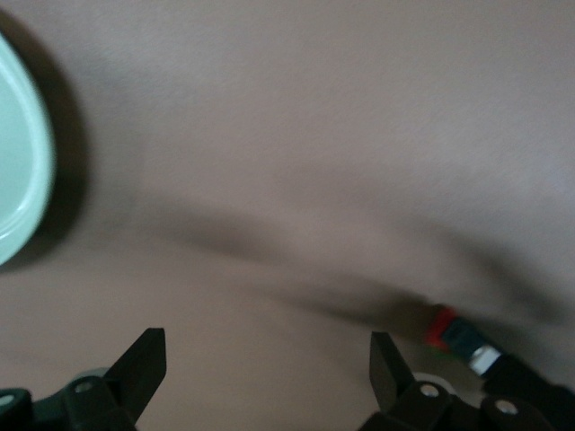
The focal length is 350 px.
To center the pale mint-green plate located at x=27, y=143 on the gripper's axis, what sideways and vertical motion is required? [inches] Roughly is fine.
7 inches left, 4 inches up
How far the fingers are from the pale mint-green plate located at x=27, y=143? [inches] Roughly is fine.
8 inches
